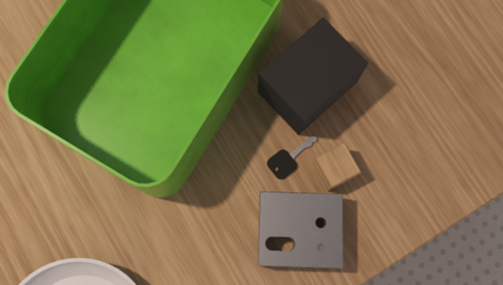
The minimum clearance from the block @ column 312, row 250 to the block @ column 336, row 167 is 5 millimeters.
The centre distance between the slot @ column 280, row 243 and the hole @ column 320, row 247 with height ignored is 33 millimeters.
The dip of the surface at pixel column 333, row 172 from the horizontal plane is 0 deg.
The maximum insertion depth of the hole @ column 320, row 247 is 4 millimeters.
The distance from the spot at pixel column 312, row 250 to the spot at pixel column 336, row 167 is 71 millimeters.
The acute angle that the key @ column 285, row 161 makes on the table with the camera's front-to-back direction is 51 deg.
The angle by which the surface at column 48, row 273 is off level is 60 deg.
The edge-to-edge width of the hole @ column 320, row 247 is 6 millimeters.
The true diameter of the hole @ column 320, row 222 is 9 millimeters.
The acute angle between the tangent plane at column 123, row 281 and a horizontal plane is 59 deg.
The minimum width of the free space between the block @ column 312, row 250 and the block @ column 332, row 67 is 54 millimeters.
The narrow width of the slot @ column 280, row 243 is 11 millimeters.
